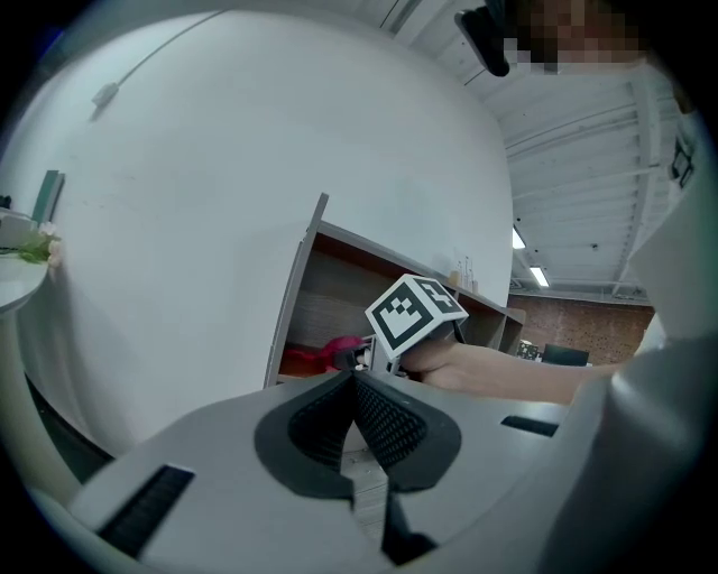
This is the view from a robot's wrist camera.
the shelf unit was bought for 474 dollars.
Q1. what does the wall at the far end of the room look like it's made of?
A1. it looks like it's made of brick.

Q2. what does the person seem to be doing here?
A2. they seem to be reaching toward a shelf with a hand-held gripper, near a red item.

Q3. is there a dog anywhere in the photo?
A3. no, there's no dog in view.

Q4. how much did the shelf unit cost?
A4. 474 dollars

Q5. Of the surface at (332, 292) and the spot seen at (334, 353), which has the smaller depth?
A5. The spot seen at (334, 353), I think.

